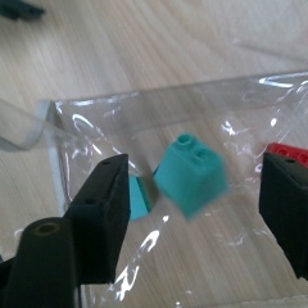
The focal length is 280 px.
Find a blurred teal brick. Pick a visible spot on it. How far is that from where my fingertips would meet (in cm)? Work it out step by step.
Where the fingertips would meet: pixel (193, 170), depth ≈ 11.2 cm
Blurred teal brick: pixel (191, 175), depth ≈ 19.5 cm
Ahead = object depth - fingertip depth = 19.5 - 11.2 = 8.3 cm
Right of the fingertips ≈ 0.5 cm
Down from the fingertips ≈ 0.8 cm
Straight-line distance = sqrt(ahead^2 + right^2 + down^2) = sqrt(8.3^2 + 0.5^2 + 0.8^2) = 8.4 cm
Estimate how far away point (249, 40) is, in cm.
23.2
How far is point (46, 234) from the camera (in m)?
0.063
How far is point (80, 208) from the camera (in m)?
0.069
